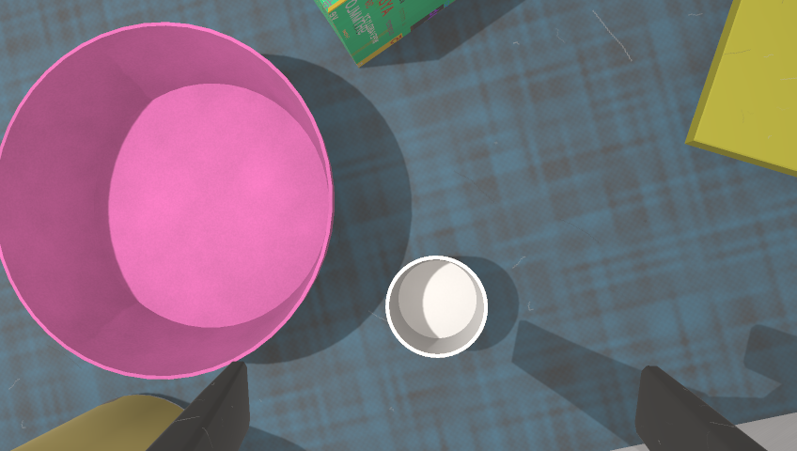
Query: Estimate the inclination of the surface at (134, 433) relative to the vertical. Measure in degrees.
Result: about 0°
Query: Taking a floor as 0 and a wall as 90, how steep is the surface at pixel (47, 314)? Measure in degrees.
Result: about 82°
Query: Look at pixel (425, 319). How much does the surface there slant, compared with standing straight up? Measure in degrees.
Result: about 90°
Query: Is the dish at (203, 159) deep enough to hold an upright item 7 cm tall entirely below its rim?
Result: no
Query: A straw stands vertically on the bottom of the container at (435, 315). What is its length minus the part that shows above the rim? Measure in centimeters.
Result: about 2 cm
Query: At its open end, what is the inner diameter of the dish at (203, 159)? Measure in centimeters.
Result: about 13 cm
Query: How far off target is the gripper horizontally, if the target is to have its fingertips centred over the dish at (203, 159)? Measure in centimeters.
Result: about 11 cm
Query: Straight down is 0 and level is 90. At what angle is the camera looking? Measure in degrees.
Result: about 5°
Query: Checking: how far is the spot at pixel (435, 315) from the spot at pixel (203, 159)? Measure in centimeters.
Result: about 12 cm
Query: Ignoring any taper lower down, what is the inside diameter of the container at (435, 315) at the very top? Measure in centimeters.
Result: about 4 cm
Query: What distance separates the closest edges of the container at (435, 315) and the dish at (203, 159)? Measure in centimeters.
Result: about 3 cm
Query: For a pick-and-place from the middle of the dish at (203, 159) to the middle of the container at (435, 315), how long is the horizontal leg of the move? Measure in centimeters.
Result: about 11 cm
